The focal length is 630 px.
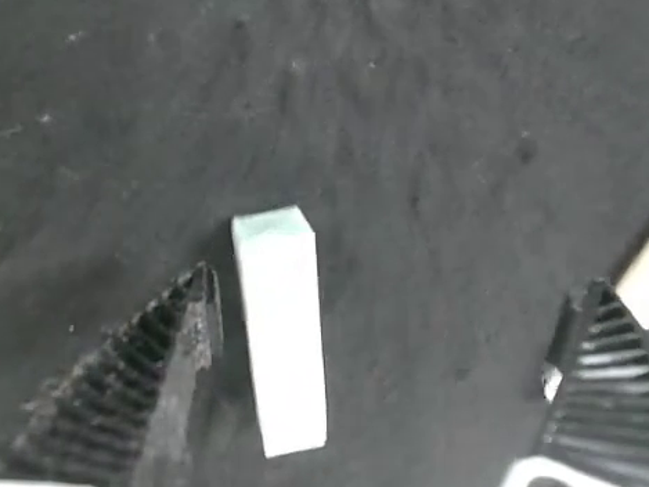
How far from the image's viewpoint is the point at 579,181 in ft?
0.59

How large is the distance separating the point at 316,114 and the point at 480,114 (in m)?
0.04

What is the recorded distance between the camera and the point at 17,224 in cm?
12.8

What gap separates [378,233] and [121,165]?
6.7cm

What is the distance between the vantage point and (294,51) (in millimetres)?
134

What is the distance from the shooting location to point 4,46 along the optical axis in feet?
0.37

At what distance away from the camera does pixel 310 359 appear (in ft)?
0.51

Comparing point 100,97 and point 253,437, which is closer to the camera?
point 100,97

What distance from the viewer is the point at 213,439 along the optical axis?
172 mm

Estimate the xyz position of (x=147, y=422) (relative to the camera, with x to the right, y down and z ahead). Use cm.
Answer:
(-2.6, 2.7, 9.4)

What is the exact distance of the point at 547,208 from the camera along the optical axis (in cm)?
18.0

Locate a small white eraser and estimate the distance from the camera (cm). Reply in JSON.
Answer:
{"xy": [281, 350], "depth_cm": 14.9}

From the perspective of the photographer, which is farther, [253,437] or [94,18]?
[253,437]

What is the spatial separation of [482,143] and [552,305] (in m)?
0.06

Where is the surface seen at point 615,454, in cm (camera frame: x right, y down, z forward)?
(3.8, 2.7, 8.7)

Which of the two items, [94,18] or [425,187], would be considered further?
[425,187]

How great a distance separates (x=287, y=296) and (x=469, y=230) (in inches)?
2.28

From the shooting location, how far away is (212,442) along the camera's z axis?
0.566 ft
